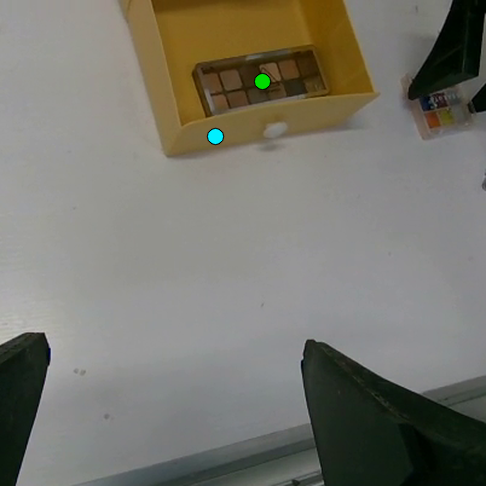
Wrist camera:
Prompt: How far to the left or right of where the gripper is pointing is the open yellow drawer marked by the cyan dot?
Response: Right 1.0 inches

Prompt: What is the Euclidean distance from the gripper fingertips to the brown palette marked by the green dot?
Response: Roughly 14.5 inches

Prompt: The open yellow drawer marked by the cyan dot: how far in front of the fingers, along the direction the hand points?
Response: Roughly 10.6 inches

